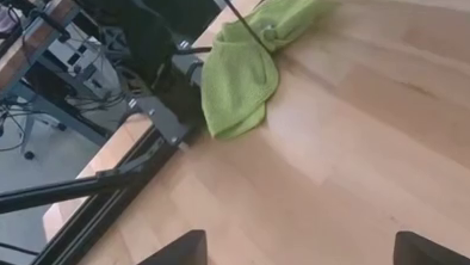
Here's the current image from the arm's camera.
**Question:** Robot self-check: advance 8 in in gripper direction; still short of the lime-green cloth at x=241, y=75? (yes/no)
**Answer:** yes

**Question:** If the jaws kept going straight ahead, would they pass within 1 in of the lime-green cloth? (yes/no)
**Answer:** no

